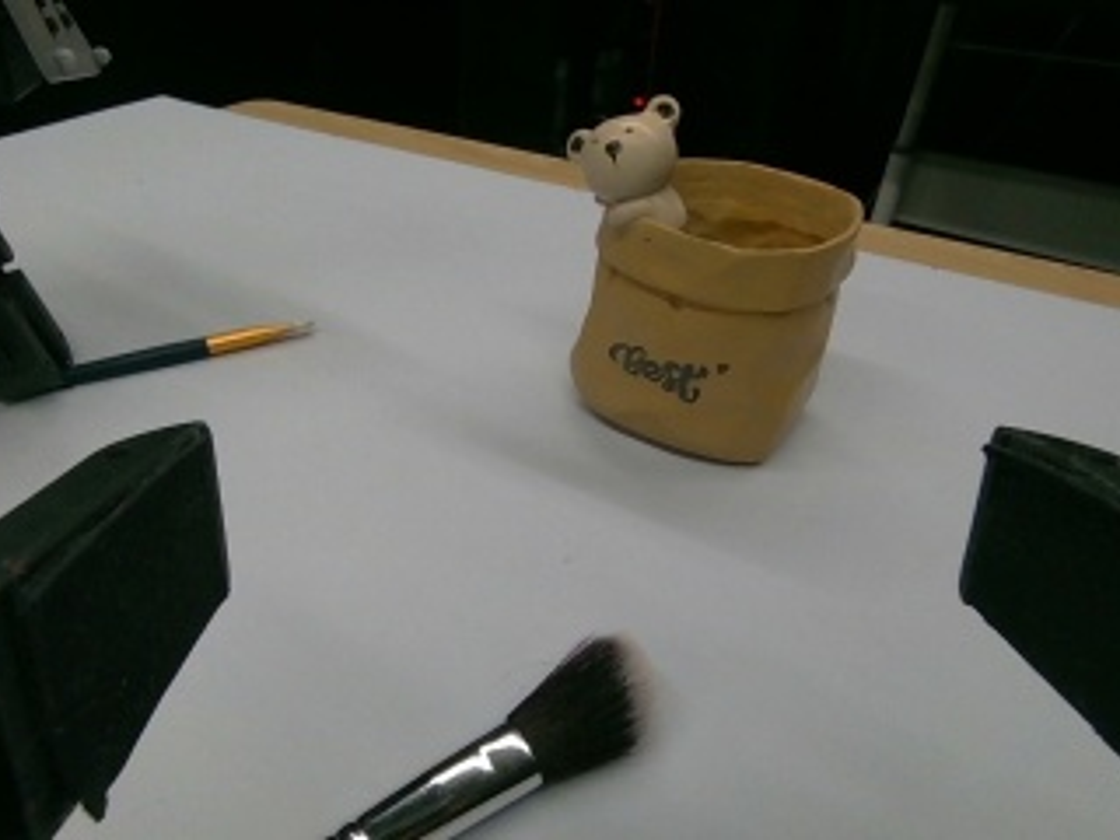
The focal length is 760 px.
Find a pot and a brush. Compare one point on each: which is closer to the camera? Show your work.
Pot: at (712, 316), depth ≈ 21.8 cm
Brush: at (159, 355), depth ≈ 29.8 cm
Compare the depths: 21.8 < 29.8
Closer to the camera: pot
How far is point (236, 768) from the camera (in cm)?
16.8
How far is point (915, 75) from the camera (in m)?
1.425
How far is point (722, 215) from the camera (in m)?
0.264
